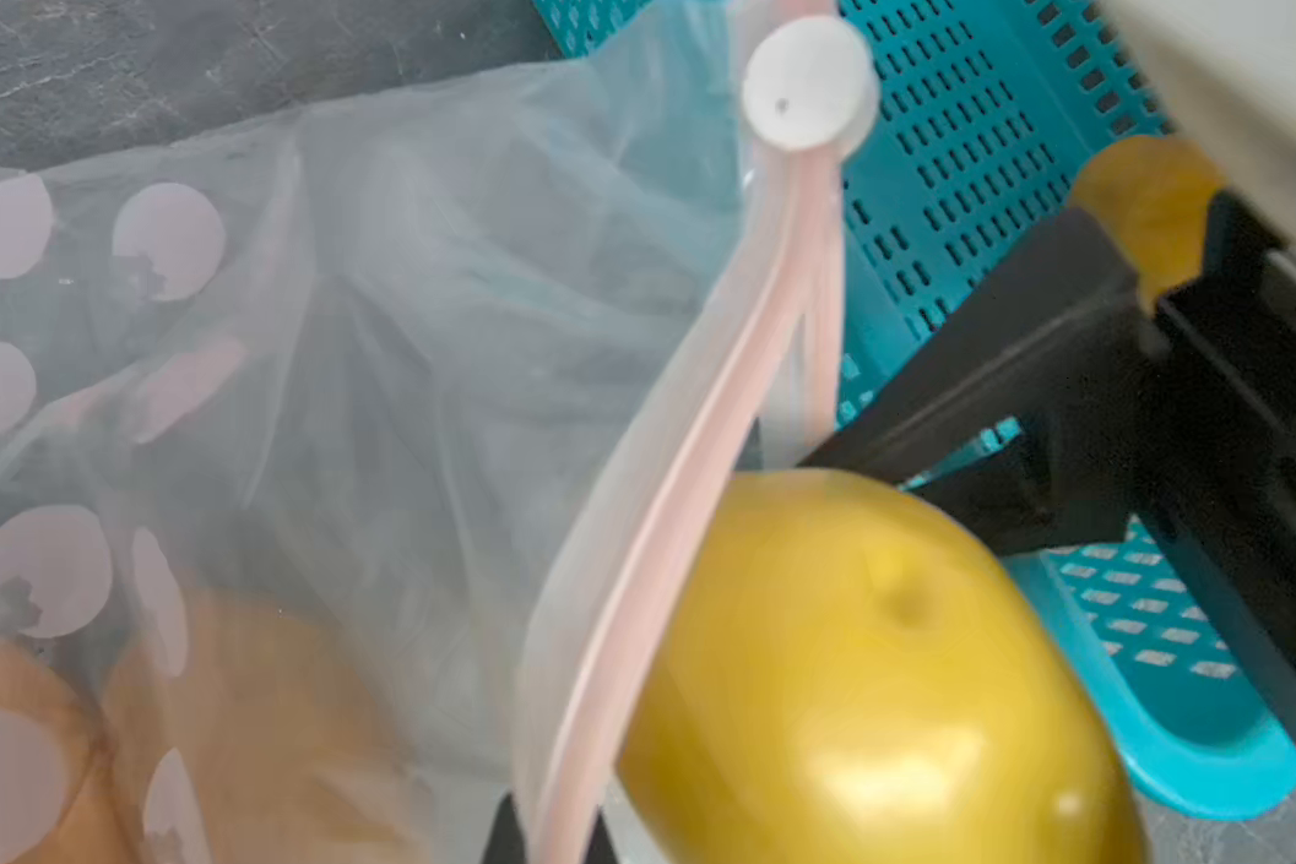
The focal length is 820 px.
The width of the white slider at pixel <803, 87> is 1.7cm.
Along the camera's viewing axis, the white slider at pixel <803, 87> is 10.1cm out.
